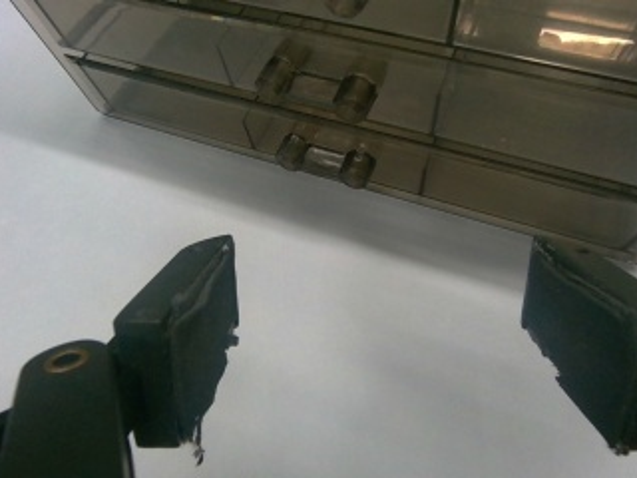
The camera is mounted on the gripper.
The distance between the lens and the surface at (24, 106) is 0.217m.
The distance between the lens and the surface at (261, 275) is 0.162m.
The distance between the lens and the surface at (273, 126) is 0.162m.
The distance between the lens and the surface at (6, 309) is 0.169m.
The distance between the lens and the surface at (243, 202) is 0.177m.
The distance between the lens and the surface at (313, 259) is 0.162m.
